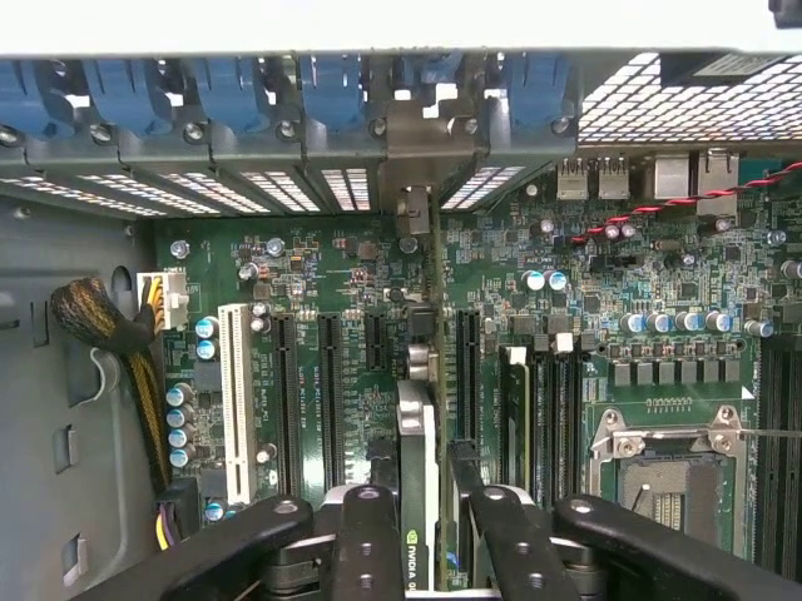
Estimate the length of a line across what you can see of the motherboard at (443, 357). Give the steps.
Physical size ~ 28.7 cm
Edges: (164, 344), (788, 374)
Size in pixels = sqrt((788 - 164)**2 + (374 - 344)**2) = 625 px
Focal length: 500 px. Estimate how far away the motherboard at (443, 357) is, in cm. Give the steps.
Depth = focal length * physical size / size in pixels = 500 * 28.7 / 625 = 23.0 cm
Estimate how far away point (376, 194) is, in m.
0.16
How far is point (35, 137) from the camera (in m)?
0.10
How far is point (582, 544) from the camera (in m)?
0.09
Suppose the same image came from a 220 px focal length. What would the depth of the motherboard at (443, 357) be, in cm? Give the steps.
Depth = focal length * physical size / size in pixels = 220 * 28.7 / 625 = 10.1 cm
